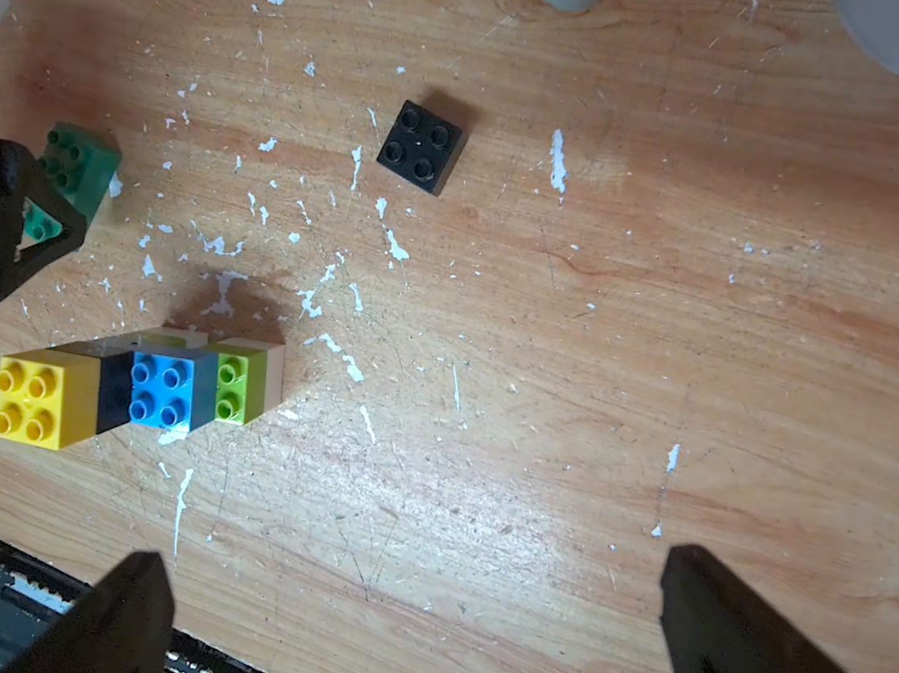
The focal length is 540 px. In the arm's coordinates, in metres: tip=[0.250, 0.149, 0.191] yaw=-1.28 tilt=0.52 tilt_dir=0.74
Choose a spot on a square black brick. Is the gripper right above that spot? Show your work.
Square black brick: at (423, 146)
Going straight down, the gripper lands at: (506, 380)
Error right in the picture ≈ -0.037 m
Error up in the picture ≈ 0.105 m
Picture right, in the arm's axes = (cos(yaw), sin(yaw)) = (cos(-1.28), sin(-1.28)) = (0.287, -0.958)
Picture up, in the arm's axes = (-sin(yaw), cos(yaw)) = (0.958, 0.287)
Move = error right × picture right + error up × picture up = -0.037 × (0.287, -0.958) + 0.105 × (0.958, 0.287) = (0.090, 0.066) m
Target = tip + move = (0.250, 0.149) + (0.090, 0.066) = (0.340, 0.215) m
Distance to move = √(0.090² + 0.066²) = 0.112 m
Lined up (within 0.02 m)? 0.112 ≥ 0.02, so no
